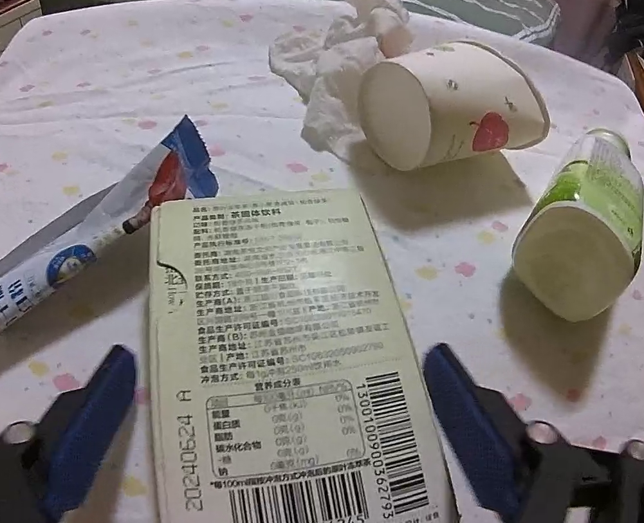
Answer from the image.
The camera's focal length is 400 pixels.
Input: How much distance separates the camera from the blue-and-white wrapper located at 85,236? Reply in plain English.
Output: Depth: 12.4 cm.
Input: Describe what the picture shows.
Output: A gripper with dark blue pads is positioned around a printed carton on a patterned cloth, with a blue-and-white wrapper, a paper cup, a crumpled tissue and a green-and-white can nearby.
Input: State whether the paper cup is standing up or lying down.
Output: The paper cup is lying on its side.
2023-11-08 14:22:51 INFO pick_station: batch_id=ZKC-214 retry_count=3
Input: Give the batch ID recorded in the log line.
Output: ZKC-214
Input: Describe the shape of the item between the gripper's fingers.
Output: It is a flat rectangular box.
